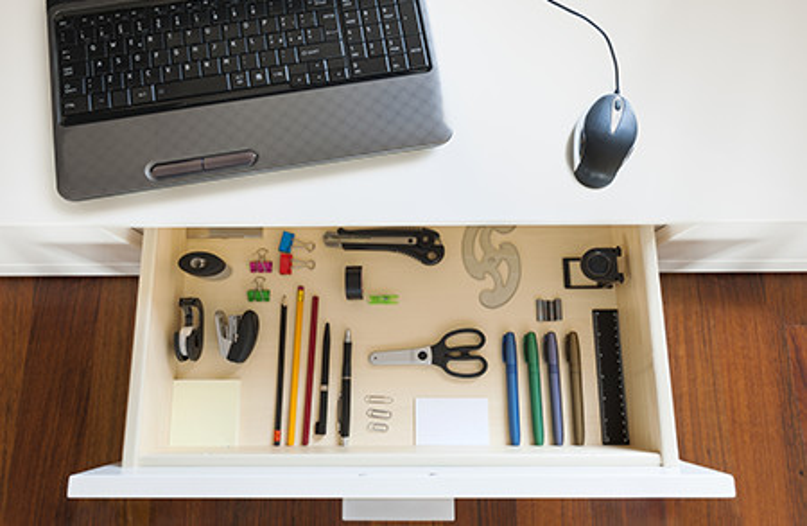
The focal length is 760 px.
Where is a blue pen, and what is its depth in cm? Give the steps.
Position in the image: (555, 386)
Edge pixels: (549, 333), (558, 444)
Size in the image = √((558 − 549)² + (444 − 333)²) = 111 px
Actual size ≈ 12.7 cm
Depth = focal length × actual size ÷ size in the image = 760 × 12.7 ÷ 111 = 87.0 cm
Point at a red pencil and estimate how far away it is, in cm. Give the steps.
Position in the image: (311, 367)
Edge pixels: (305, 444), (316, 297)
Size in the image = √((316 − 305)² + (444 − 297)²) = 147 px
Actual size ≈ 17.1 cm
Depth = focal length × actual size ÷ size in the image = 760 × 17.1 ÷ 147 = 88.4 cm
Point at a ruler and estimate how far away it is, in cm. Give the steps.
Position in the image: (610, 377)
Edge pixels: (605, 309), (616, 444)
Size in the image = √((616 − 605)² + (444 − 309)²) = 135 px
Actual size ≈ 15.4 cm
Depth = focal length × actual size ÷ size in the image = 760 × 15.4 ÷ 135 = 86.7 cm
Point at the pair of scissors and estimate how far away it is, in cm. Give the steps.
Position in the image: (440, 354)
Edge pixels: (370, 358), (483, 345)
Size in the image = √((483 − 370)² + (358 − 345)²) = 114 px
Actual size ≈ 13.1 cm
Depth = focal length × actual size ÷ size in the image = 760 × 13.1 ÷ 114 = 87.3 cm
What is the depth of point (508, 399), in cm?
86.6
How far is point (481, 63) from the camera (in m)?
0.728
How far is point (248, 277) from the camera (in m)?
0.899
